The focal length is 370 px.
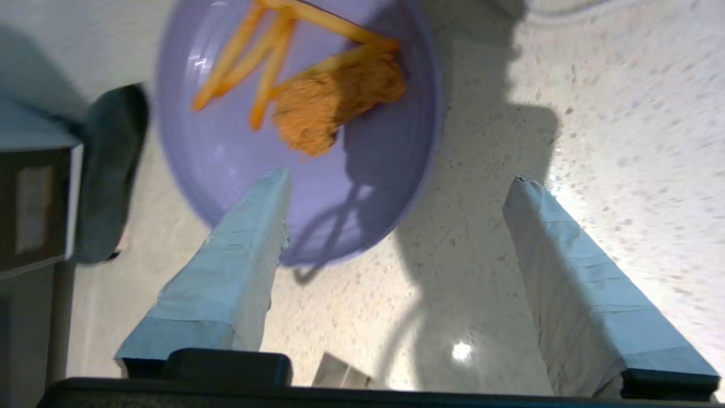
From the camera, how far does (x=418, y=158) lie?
231mm

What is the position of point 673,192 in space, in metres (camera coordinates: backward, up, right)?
(-0.204, 0.007, 0.175)

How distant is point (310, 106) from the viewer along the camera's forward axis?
0.242 metres

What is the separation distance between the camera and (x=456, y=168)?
0.785 feet

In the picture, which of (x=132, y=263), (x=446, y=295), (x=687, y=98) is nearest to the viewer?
(x=687, y=98)

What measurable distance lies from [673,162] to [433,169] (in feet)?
0.438

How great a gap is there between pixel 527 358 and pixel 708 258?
0.391 feet

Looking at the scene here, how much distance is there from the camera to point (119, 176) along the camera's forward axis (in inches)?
12.30

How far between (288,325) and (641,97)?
285 millimetres

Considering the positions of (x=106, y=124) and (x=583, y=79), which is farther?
(x=106, y=124)

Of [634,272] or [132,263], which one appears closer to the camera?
[634,272]

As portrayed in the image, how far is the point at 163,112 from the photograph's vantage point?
0.274 meters

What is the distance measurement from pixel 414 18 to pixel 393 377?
0.249 metres

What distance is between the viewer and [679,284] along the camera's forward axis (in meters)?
0.210

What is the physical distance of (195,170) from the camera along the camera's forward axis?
279mm

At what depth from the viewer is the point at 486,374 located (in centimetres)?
25.6

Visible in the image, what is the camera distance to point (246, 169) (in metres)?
0.278

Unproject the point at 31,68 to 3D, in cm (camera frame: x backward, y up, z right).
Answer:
(-33.1, 12.4, -30.2)

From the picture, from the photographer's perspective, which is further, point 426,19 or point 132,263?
point 132,263

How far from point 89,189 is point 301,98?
0.215 m

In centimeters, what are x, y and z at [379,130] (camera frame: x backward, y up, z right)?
(-24.8, 5.1, 1.1)

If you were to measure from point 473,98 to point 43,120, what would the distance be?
344 mm

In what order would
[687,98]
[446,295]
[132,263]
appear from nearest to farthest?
[687,98] → [446,295] → [132,263]
